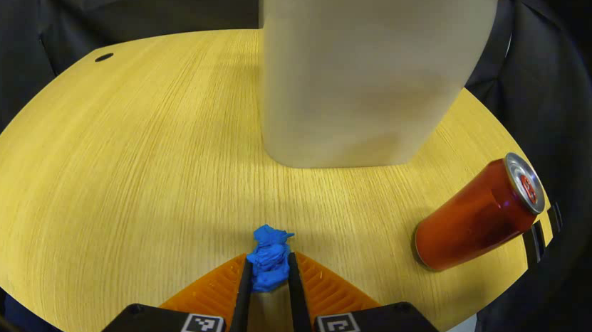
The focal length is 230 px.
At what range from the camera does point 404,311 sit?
64mm

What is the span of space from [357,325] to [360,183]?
0.523ft

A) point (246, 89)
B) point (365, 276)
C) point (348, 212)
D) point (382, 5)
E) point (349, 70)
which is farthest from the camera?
point (246, 89)

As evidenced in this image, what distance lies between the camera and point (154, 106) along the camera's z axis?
0.775ft

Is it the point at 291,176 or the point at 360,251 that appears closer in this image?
the point at 360,251

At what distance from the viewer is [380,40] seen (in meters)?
0.104

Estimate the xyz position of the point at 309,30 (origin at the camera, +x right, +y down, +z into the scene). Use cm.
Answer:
(0.9, -8.1, 10.1)

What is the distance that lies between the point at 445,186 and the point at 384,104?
0.151m

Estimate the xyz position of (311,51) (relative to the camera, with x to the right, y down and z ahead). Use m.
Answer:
(0.010, -0.072, 0.112)

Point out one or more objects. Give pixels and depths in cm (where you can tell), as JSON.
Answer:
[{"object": "pale wood-grain worktop", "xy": [118, 175], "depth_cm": 16.5}, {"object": "red pop can", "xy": [479, 214]}]

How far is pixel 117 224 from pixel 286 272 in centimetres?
14.0

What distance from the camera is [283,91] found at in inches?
5.59

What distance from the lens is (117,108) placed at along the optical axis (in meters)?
0.226

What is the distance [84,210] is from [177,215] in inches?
3.84

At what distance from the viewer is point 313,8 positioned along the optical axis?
8.8 centimetres

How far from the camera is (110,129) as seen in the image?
0.200m

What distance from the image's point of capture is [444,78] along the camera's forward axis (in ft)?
0.426

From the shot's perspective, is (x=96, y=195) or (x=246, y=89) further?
(x=246, y=89)
